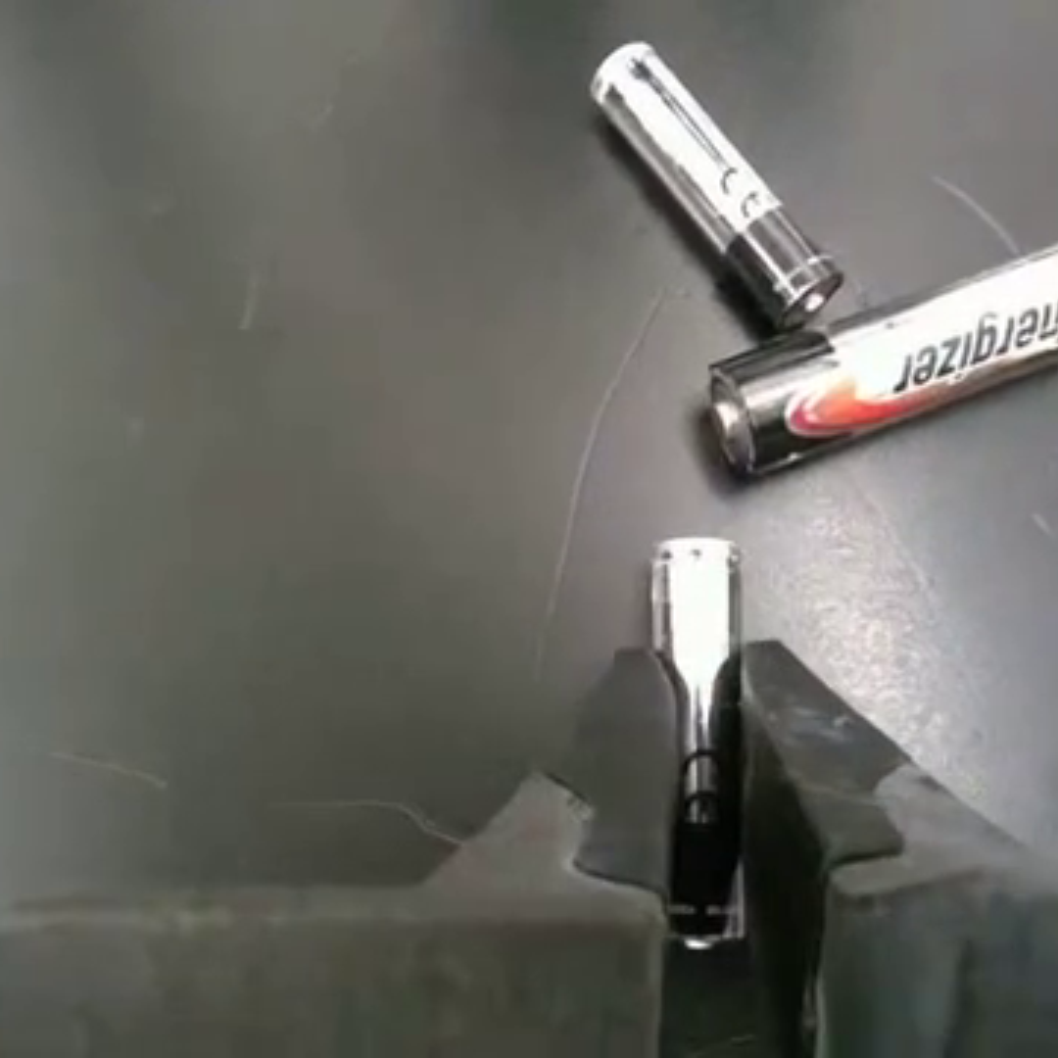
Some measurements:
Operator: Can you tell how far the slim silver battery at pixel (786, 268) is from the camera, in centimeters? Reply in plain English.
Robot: From where the picture was taken, the slim silver battery at pixel (786, 268) is about 11.2 centimeters away.
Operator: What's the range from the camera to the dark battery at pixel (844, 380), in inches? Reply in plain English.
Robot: The dark battery at pixel (844, 380) is at a depth of 4.1 inches.
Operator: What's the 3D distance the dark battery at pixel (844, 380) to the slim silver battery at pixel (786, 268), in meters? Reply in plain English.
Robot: distance from the dark battery at pixel (844, 380) to the slim silver battery at pixel (786, 268) is roughly 0.017 meters
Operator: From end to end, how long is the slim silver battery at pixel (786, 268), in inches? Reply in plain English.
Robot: The object referred to as the slim silver battery at pixel (786, 268) is roughly 1.6 inches long.
